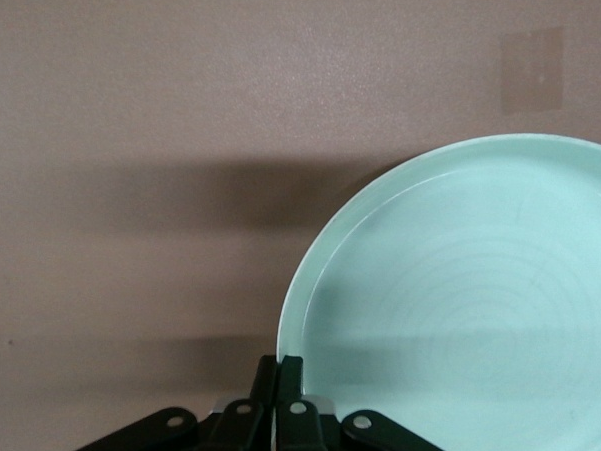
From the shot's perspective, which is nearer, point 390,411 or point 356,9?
point 356,9

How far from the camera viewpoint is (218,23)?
0.150 meters

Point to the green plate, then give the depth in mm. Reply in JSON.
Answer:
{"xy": [461, 309], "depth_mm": 171}

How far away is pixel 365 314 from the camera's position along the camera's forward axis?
0.562 feet

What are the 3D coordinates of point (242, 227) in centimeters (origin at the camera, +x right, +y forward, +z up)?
(-2.5, 16.8, -0.1)

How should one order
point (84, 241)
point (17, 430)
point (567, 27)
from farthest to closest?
point (17, 430) → point (84, 241) → point (567, 27)

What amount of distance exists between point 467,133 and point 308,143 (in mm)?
64

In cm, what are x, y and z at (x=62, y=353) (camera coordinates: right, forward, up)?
(-11.4, 18.4, -6.1)

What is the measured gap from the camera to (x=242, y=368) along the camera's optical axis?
18.3 cm

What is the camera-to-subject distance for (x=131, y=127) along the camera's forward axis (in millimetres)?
160

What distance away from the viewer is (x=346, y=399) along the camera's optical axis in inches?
7.00

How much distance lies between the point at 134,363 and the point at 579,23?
23.6 cm

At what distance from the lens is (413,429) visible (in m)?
0.182

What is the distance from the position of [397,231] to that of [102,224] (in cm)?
12.8

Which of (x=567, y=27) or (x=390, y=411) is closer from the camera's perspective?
(x=567, y=27)

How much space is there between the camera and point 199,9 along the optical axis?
0.490 ft

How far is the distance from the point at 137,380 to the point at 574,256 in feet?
0.681

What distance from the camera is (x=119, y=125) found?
160 millimetres
